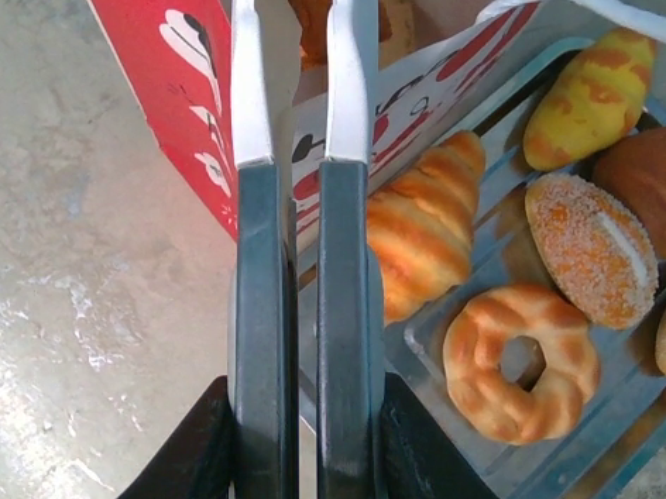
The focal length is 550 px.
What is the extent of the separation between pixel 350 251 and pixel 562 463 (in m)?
0.371

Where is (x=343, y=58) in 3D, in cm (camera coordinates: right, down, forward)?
(0.2, -3.1, 8.9)

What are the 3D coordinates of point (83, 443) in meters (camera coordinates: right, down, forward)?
(-0.158, 0.123, 0.348)

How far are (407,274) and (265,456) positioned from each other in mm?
269

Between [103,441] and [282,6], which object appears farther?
[103,441]

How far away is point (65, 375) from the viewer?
1.149 ft

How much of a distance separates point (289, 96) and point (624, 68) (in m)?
0.366

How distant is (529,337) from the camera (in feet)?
1.312

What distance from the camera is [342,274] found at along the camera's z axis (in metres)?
0.089

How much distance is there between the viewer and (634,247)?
35.7 cm

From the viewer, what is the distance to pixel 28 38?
1.198 ft

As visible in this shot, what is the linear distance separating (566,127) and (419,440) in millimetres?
362

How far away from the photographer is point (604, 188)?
0.395 m

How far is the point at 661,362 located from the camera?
0.399m

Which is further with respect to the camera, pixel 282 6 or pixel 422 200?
pixel 422 200

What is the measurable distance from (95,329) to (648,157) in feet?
1.273

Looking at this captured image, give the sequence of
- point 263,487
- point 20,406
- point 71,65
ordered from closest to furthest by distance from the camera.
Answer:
point 263,487, point 20,406, point 71,65

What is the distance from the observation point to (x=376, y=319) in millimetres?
90

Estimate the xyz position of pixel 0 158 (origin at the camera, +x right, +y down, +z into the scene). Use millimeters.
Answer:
(-224, -61, 355)

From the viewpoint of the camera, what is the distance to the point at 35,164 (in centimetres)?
35.9

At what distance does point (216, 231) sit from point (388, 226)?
117mm

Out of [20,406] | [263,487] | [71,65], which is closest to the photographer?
[263,487]
